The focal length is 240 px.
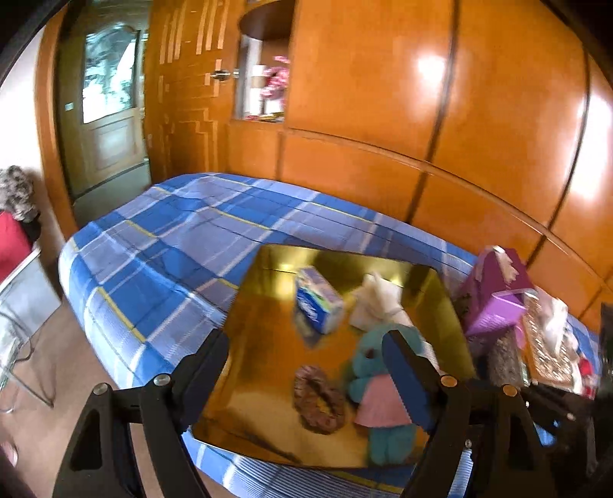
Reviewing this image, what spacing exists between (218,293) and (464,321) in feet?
1.141

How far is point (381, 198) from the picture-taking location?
56.0 cm

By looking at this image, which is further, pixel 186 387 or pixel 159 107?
pixel 159 107

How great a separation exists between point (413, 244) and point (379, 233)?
0.267 feet

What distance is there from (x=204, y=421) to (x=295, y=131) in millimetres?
643

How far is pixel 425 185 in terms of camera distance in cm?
48.6

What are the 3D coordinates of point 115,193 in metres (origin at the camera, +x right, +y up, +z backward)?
(-2.340, 0.912, -2.114)

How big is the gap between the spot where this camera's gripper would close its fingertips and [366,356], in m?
0.110

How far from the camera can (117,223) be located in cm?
43.5

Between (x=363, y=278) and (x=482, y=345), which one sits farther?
(x=363, y=278)

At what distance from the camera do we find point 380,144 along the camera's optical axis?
1.580 feet

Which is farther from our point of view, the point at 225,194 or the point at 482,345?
the point at 225,194

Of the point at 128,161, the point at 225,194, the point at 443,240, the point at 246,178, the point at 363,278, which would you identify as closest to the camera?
the point at 363,278

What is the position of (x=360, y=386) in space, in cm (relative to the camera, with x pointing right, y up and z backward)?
(5.7, -12.0, -21.1)

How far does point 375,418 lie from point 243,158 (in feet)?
2.459

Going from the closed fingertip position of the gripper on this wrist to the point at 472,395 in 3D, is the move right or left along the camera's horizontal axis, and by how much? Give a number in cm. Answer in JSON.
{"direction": "right", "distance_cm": 6.1}

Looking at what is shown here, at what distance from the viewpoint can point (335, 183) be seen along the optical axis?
23.47 inches

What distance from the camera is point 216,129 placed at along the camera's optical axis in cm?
106.7

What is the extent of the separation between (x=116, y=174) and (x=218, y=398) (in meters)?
3.516

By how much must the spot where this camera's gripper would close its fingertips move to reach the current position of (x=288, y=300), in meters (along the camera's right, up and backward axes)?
(-0.022, -0.011, -0.198)

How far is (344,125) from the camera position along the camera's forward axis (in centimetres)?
49.2

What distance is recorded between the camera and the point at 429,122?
39.6 centimetres

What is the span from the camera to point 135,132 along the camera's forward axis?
2.265 meters

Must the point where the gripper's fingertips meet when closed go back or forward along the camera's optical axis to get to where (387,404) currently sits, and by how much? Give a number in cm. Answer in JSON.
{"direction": "forward", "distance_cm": 5.2}

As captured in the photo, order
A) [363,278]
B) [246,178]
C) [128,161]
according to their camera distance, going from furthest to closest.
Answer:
[128,161], [246,178], [363,278]

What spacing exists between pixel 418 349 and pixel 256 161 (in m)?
0.667

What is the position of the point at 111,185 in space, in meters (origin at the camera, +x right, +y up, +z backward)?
(-2.500, 1.062, -2.144)
